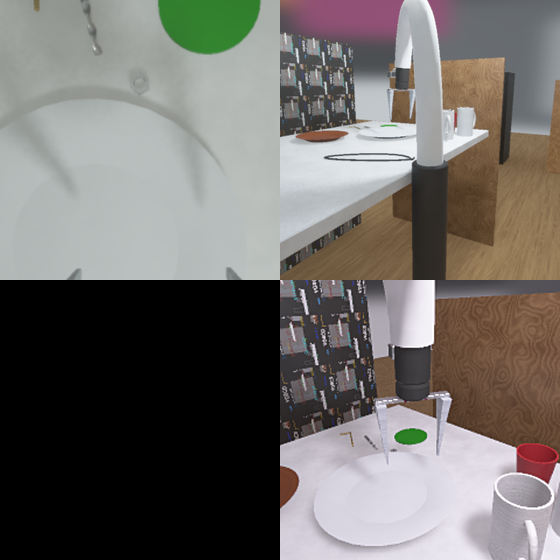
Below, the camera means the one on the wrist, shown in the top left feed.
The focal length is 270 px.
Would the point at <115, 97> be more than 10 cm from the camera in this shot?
yes
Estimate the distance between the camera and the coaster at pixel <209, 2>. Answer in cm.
around 23.7 cm
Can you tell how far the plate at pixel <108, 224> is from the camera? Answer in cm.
around 23.0 cm
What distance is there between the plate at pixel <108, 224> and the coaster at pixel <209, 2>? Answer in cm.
around 21.2 cm
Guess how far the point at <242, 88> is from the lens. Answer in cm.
around 23.2 cm
